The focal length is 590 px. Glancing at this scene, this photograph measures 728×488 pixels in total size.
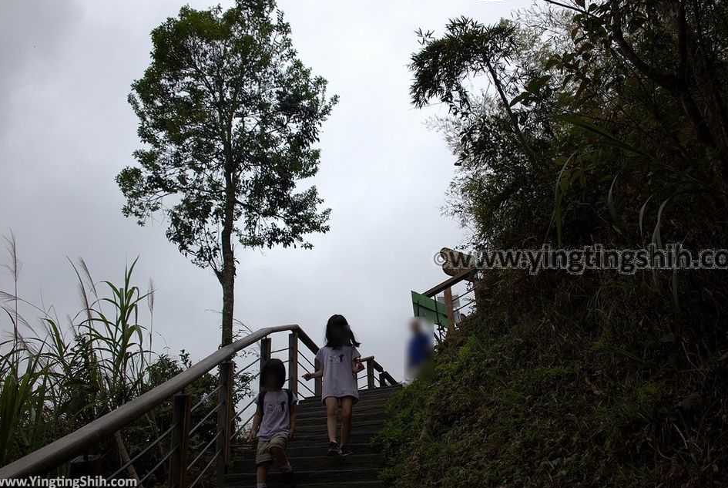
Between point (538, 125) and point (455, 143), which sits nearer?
point (538, 125)

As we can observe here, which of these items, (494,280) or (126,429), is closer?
(126,429)

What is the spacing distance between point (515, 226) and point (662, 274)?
238 cm

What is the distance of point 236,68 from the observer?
1192 centimetres

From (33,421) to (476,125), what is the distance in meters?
4.93

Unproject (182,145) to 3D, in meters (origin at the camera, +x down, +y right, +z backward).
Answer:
(-1.88, -3.47, -11.25)

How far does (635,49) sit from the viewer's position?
476 cm

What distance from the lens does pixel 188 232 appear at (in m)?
11.2

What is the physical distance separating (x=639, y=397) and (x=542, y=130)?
3.62 metres

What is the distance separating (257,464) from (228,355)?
83cm

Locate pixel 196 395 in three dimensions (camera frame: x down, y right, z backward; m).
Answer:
(1.67, -1.86, -6.49)

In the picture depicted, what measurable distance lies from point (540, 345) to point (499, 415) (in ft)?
2.87

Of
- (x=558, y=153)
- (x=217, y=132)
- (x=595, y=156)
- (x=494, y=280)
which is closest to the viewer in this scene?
(x=595, y=156)

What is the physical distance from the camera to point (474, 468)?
365 cm

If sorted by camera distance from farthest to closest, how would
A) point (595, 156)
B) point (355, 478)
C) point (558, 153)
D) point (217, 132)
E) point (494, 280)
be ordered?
1. point (217, 132)
2. point (494, 280)
3. point (558, 153)
4. point (355, 478)
5. point (595, 156)

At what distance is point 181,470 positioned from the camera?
2945 millimetres

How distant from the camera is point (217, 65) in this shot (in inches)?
468

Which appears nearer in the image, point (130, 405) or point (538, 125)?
point (130, 405)

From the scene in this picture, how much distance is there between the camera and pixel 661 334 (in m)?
3.37

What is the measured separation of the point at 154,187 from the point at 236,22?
3.89m

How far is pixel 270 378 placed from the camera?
15.0ft

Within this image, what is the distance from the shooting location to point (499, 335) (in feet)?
18.3

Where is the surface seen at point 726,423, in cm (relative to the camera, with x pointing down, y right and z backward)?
(82, 165, -267)
